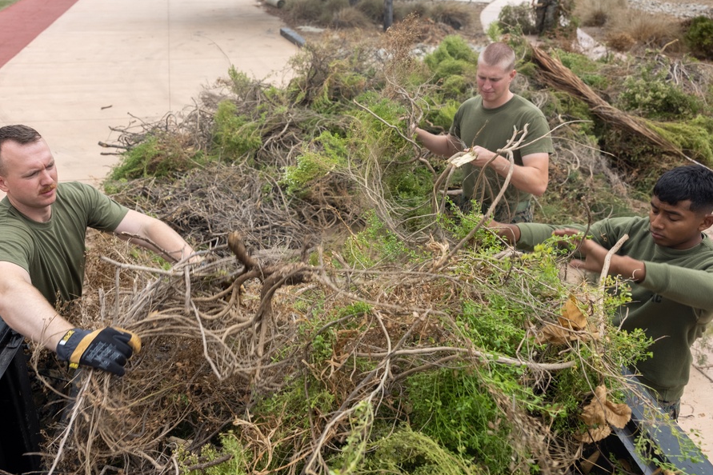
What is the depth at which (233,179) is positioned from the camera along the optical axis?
5.52 metres

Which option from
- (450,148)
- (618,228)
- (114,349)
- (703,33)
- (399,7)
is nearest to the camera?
(114,349)

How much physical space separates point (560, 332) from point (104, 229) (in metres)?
2.38

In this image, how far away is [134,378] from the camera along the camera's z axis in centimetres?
201

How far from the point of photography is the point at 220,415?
6.91 feet

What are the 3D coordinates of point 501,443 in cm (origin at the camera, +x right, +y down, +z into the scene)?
(44, 63, 179)

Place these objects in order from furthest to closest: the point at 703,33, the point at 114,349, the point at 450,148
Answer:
the point at 703,33
the point at 450,148
the point at 114,349

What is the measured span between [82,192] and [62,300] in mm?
589

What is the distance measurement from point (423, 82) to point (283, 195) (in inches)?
87.4

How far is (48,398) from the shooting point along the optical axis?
2.51 m

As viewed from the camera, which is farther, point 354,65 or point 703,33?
point 703,33

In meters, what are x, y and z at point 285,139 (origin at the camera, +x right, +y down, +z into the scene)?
(-0.73, -1.01, 6.03)

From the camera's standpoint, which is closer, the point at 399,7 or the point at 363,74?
the point at 363,74

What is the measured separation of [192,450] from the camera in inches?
79.1

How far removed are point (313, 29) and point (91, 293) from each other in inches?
523

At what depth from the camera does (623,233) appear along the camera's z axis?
2832 millimetres

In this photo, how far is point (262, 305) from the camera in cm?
186

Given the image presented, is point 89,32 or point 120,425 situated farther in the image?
point 89,32

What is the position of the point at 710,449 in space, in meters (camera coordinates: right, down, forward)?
(2.06, 1.23, 3.42)

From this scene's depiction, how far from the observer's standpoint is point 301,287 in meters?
2.32

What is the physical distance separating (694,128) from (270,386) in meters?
6.25

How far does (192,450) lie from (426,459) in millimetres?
834

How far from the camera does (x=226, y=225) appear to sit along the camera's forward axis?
4896 mm
